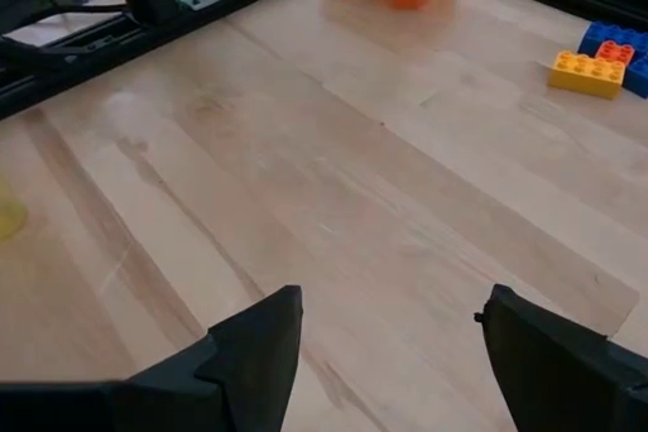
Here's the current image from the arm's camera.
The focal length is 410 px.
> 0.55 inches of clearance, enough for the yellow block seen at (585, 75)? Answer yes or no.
no
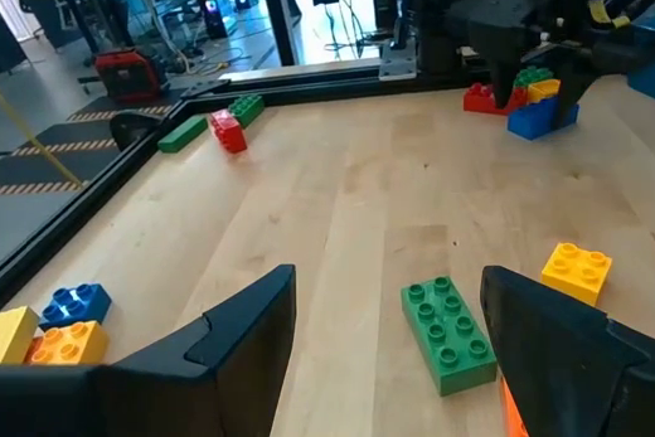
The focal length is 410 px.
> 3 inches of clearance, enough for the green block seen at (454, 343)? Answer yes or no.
yes
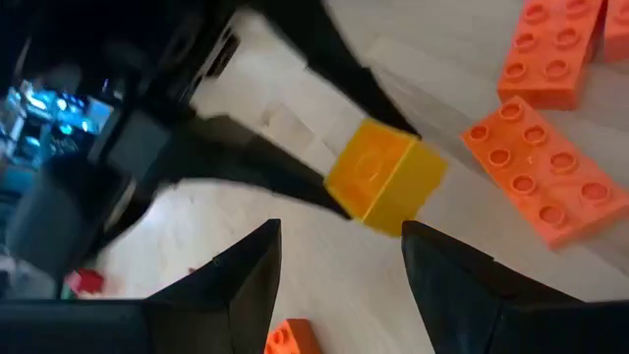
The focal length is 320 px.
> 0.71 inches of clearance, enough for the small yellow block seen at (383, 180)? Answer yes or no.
no
